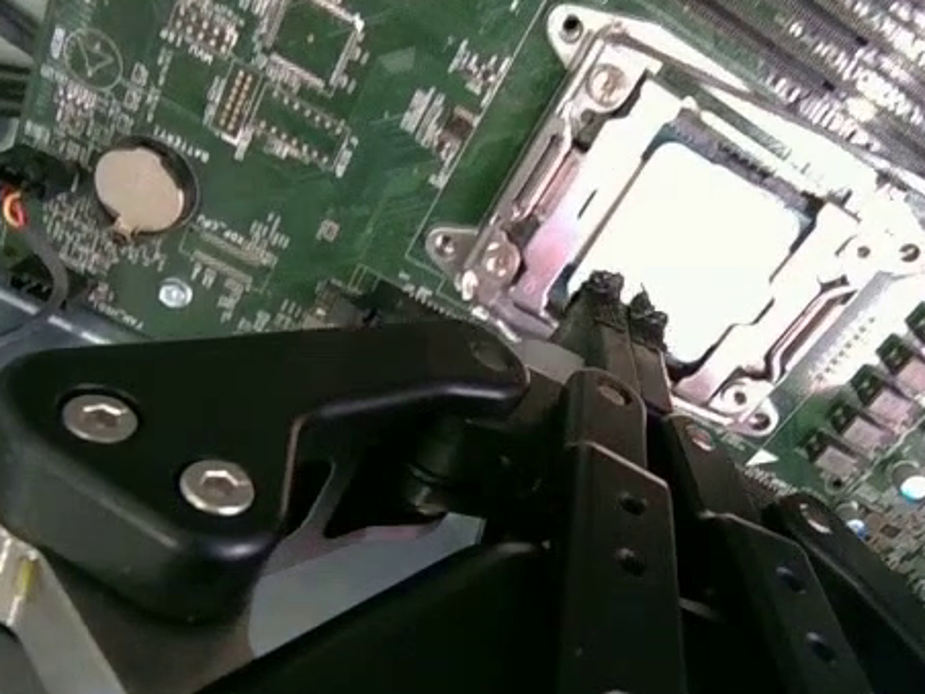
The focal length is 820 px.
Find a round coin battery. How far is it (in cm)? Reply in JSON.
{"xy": [144, 185], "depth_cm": 18.2}
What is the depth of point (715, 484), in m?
0.112
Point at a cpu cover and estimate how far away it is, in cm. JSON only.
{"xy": [567, 134], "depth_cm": 17.3}
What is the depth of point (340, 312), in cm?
19.4
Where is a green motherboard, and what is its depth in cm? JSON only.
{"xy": [303, 72], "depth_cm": 17.4}
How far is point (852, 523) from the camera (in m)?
0.224
